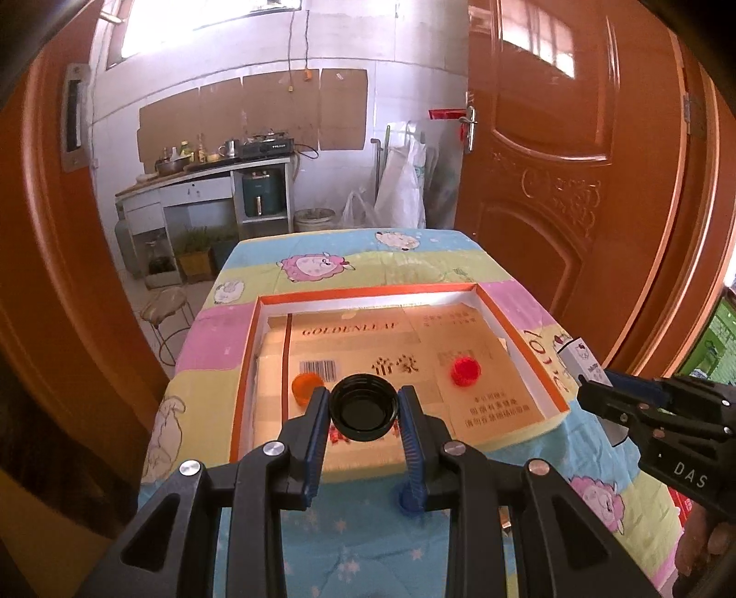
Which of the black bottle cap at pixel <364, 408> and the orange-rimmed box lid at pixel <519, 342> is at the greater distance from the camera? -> The orange-rimmed box lid is more distant.
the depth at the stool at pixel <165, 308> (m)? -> About 1.006 metres.
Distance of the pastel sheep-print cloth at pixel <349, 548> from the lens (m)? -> Roughly 0.154 metres.
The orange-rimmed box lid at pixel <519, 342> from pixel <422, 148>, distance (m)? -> Around 1.350 metres, point to point.
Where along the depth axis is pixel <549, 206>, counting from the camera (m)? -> 0.591 metres or so.
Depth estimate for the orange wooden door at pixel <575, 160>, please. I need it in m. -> Maybe 0.455 metres.
